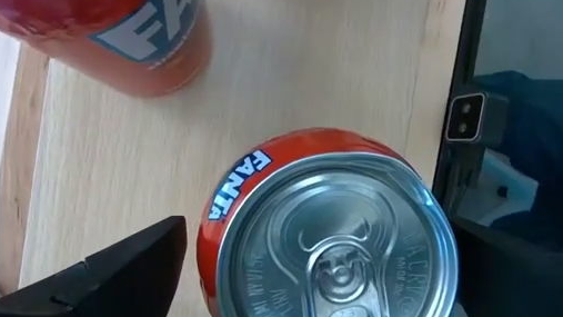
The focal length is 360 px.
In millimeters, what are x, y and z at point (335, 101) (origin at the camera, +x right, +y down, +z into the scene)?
(30, -32, 202)

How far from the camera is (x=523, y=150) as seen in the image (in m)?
0.757

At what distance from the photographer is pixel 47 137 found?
0.606 ft

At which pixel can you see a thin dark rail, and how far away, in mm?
(469,56), 370 mm

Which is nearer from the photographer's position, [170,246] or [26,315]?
[26,315]

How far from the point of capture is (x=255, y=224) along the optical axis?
0.081 m

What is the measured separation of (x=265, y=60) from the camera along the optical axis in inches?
7.77

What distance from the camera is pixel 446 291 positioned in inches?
3.26

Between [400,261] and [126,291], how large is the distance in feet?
0.200

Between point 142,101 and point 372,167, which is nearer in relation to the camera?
point 372,167

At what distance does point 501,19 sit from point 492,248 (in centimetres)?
150.2

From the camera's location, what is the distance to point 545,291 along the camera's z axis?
6.7 cm

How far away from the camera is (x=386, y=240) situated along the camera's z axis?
0.084 m

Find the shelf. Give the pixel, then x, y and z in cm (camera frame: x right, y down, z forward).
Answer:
(291, 68), at (0.5, -4.9, 19.9)

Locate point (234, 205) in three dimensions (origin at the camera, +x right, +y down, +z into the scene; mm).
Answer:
(-11, 11, 82)

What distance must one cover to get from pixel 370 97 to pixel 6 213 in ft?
1.070

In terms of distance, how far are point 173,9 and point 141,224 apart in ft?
0.397

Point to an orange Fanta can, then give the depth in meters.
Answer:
(330, 249), 0.082 meters

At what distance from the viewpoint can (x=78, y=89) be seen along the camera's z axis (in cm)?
18.6

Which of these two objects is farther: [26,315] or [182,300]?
[182,300]
